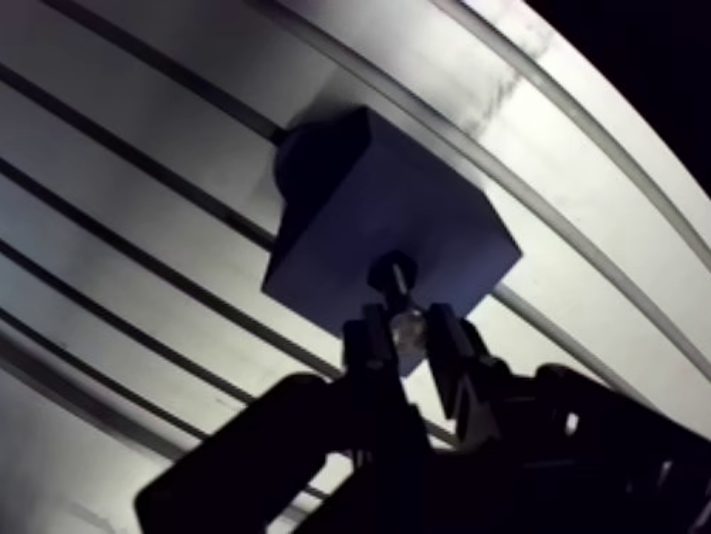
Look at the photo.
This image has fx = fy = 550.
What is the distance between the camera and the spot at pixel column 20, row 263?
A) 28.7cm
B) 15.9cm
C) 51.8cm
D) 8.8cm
A
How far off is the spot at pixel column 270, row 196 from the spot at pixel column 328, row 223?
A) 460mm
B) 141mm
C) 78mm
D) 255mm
C
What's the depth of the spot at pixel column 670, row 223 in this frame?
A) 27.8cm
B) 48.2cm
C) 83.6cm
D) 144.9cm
A
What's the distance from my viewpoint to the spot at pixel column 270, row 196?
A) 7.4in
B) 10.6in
B
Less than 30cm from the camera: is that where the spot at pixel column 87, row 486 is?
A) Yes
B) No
B
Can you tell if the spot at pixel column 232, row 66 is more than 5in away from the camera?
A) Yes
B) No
A
